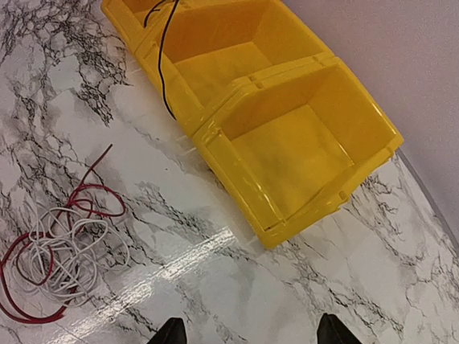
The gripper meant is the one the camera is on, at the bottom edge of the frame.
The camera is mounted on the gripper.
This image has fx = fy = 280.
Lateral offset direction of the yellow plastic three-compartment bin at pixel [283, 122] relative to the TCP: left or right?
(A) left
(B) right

(B) right

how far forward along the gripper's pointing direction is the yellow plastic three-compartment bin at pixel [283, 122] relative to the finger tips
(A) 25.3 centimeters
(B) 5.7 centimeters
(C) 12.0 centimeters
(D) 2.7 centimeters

(A) 25.3 centimeters

